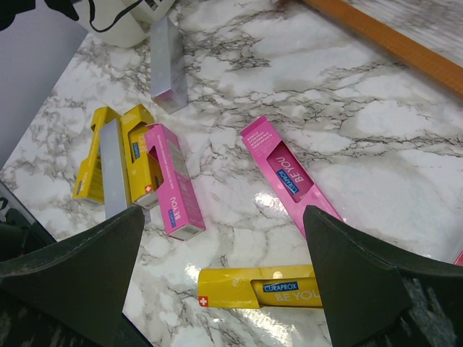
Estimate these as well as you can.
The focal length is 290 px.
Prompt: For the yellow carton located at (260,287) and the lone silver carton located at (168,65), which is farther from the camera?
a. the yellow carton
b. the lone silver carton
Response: b

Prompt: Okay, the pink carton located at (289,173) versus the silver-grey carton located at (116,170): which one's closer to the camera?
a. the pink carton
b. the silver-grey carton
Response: a

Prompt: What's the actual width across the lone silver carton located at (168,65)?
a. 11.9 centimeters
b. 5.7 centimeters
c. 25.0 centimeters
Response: b

